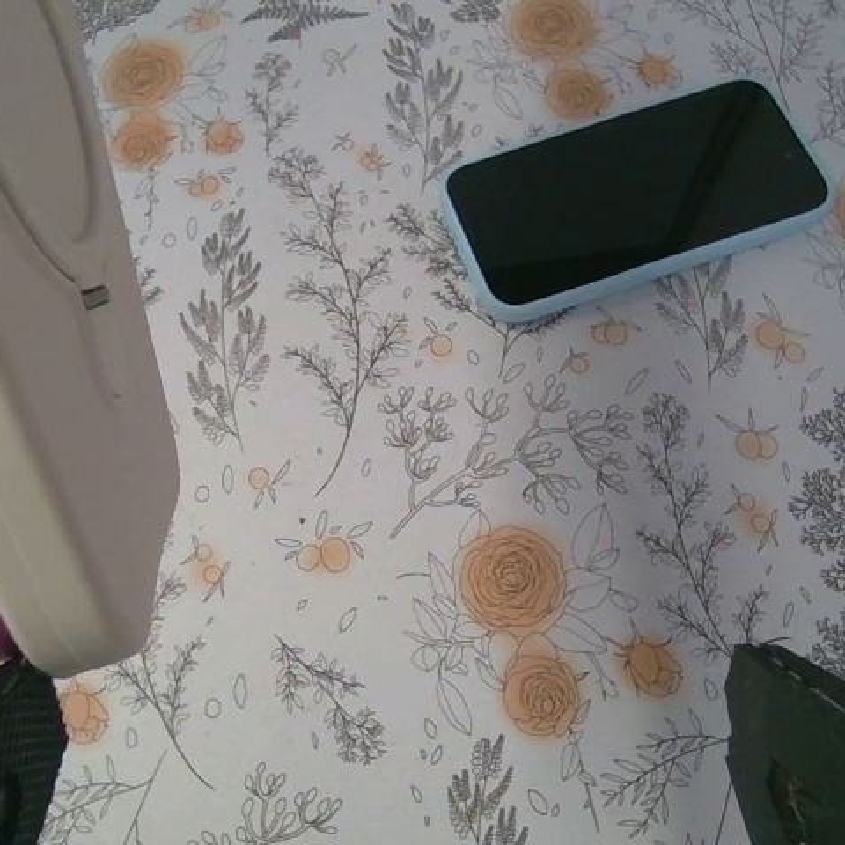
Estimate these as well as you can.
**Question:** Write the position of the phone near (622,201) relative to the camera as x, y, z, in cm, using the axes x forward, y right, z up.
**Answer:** (30.8, 9.7, 9.3)

